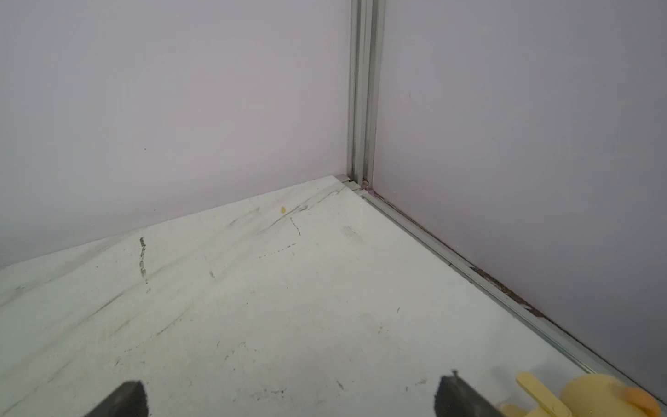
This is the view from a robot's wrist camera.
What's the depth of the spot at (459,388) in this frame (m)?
~0.089m
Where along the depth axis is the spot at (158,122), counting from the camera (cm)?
~34.9cm
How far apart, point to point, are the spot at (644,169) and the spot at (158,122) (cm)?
~44.1cm
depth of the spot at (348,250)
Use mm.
~334mm
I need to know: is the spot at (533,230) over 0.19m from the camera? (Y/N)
Y
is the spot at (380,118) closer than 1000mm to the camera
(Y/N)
Y
